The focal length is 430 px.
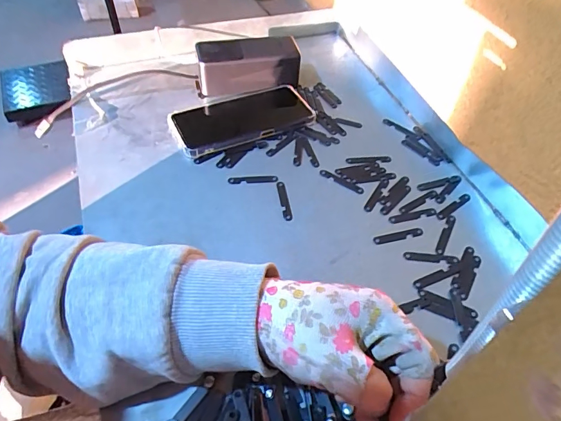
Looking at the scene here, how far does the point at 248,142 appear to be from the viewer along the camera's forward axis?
0.49 meters

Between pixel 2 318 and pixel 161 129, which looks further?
pixel 161 129

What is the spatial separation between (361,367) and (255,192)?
0.828 feet

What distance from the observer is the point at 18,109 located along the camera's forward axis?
1.66 meters

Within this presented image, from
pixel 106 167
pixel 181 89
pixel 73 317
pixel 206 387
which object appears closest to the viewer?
pixel 73 317

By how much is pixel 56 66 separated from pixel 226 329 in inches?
72.32

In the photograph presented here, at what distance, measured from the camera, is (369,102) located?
1.840 ft

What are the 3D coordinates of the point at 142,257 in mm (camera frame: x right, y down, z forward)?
(-89, 30, 278)

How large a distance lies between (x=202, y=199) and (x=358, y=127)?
21.4cm

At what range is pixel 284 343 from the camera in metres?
0.24

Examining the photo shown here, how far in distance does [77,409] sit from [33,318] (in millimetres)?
228

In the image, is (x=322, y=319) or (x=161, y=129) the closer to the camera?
(x=322, y=319)

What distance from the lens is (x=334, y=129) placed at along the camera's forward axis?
1.695 ft

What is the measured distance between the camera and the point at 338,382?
0.742ft

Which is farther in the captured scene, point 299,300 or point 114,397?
point 114,397

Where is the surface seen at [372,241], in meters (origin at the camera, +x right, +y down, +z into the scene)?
(0.088, 0.029, 0.409)

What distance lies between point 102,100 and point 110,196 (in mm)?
156

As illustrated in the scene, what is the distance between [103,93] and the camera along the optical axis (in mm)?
533

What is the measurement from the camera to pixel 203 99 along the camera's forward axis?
0.54 metres

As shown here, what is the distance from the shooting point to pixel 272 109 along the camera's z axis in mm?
569

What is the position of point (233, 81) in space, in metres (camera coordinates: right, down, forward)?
(-0.058, -0.160, 0.526)

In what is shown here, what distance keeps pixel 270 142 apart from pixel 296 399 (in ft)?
0.91

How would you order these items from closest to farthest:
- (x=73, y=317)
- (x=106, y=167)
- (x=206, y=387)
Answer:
(x=73, y=317) < (x=206, y=387) < (x=106, y=167)
